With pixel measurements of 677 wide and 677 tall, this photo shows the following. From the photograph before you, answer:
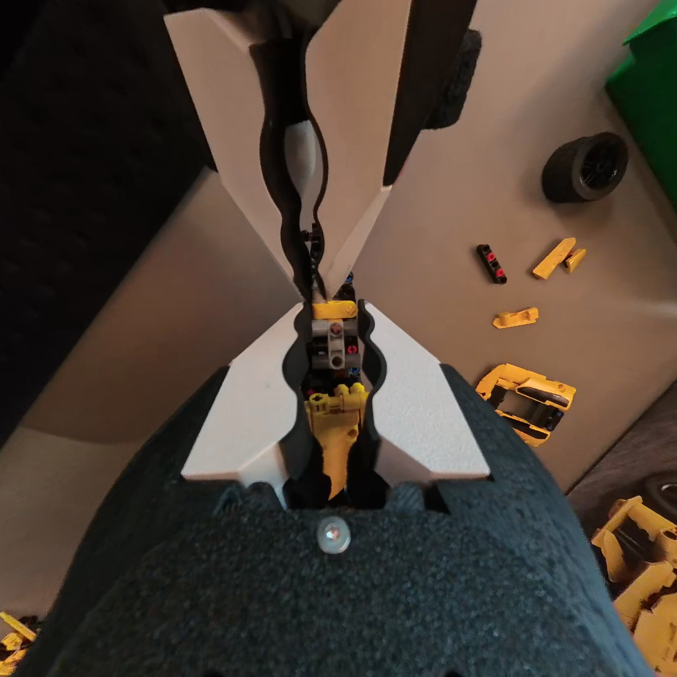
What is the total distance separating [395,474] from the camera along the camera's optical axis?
0.069 metres

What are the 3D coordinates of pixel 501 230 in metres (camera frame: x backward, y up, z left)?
(-0.236, 0.089, -0.136)

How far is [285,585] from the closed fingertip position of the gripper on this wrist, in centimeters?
12.1

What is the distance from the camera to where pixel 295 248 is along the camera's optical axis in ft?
0.406

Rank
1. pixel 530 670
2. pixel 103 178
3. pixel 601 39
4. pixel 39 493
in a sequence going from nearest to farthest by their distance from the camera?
1. pixel 530 670
2. pixel 103 178
3. pixel 601 39
4. pixel 39 493

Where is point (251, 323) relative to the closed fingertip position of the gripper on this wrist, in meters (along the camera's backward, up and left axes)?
(-0.086, -0.003, 0.072)

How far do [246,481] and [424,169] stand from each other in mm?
237

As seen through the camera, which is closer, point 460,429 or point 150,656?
point 150,656

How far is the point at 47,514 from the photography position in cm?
27.2

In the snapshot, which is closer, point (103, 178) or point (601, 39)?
point (103, 178)

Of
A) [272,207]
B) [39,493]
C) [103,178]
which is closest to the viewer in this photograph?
[272,207]

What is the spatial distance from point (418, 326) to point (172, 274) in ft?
0.675

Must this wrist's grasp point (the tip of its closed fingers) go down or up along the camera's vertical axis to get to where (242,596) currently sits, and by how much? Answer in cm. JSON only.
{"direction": "down", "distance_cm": 5.4}

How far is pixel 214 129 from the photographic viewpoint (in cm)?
9.1

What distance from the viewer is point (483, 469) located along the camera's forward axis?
6.4 cm

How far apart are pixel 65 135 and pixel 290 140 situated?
0.159m

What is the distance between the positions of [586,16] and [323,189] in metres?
0.265

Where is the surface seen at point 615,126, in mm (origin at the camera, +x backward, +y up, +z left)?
(-219, 163, -213)

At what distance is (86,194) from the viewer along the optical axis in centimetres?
18.1

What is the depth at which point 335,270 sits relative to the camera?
0.120 meters

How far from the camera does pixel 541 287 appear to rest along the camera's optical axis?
0.255 m

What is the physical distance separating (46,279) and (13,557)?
0.299 m

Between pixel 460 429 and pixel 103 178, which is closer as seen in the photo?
pixel 460 429

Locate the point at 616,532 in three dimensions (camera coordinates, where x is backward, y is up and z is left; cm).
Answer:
(-28.5, -19.5, -27.9)

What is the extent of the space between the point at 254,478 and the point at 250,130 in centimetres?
10.0

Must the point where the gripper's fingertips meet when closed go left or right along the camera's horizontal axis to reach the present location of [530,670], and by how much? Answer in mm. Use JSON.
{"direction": "right", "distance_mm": 26}

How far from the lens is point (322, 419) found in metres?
0.136
